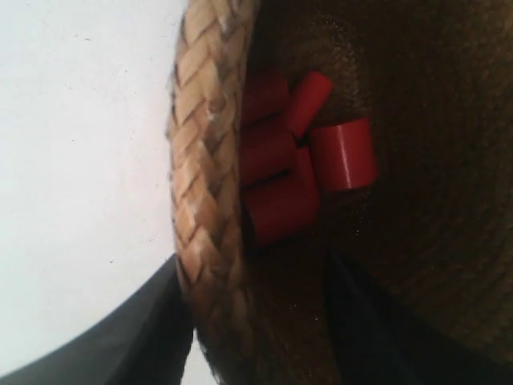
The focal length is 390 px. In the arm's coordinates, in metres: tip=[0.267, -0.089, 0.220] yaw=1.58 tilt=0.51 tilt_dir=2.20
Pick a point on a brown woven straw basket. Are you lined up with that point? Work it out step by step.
Brown woven straw basket: at (422, 67)
Spot straight below the gripper: (146, 198)
Gap right in the image ≈ 0.182 m
Gap up in the image ≈ 0.098 m
Image right, in the arm's axes = (cos(yaw), sin(yaw)) = (cos(1.58), sin(1.58)) = (-0.009, 1.000)
Image up, in the arm's axes = (-sin(yaw), cos(yaw)) = (-1.000, -0.009)
Move = gap right × image right + gap up × image up = 0.182 × (-0.009, 1.000) + 0.098 × (-1.000, -0.009) = (-0.100, 0.181) m
Goal = tip + move = (0.267, -0.089) + (-0.100, 0.181) = (0.167, 0.092) m
Distance to move = √((-0.100)² + 0.181²) = 0.207 m
Lined up (within 0.02 m)? 0.207 ≥ 0.02, so no
